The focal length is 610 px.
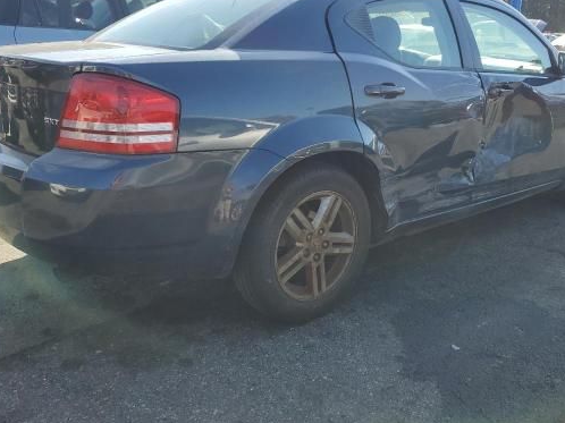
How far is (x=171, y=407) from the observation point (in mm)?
2278

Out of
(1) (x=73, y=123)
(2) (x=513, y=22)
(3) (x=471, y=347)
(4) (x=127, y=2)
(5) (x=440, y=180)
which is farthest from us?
(4) (x=127, y=2)

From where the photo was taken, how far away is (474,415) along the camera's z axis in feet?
7.42

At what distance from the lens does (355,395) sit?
2.37 metres

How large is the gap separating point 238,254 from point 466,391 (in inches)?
42.5

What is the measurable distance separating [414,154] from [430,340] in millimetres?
934

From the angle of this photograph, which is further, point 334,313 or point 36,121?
point 334,313

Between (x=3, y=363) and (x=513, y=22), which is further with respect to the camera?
(x=513, y=22)

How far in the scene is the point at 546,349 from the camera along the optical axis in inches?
107

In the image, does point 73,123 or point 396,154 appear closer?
point 73,123

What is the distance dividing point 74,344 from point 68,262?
48 cm

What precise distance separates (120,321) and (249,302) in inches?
24.3

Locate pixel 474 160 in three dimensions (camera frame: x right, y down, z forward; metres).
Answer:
(1.10, -0.29, 3.47)

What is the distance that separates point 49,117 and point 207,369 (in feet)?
3.89

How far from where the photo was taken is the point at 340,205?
114 inches

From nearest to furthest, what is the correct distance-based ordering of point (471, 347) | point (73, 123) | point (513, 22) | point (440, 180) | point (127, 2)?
1. point (73, 123)
2. point (471, 347)
3. point (440, 180)
4. point (513, 22)
5. point (127, 2)

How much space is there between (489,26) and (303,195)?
194 cm

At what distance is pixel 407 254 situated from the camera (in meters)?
3.81

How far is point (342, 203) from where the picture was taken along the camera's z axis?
290cm

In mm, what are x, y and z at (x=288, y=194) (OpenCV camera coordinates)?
(27, -74, 2646)

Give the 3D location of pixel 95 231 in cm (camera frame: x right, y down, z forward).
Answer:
(-69, 8, 229)

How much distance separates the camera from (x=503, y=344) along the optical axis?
2755 mm

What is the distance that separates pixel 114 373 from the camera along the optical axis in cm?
248
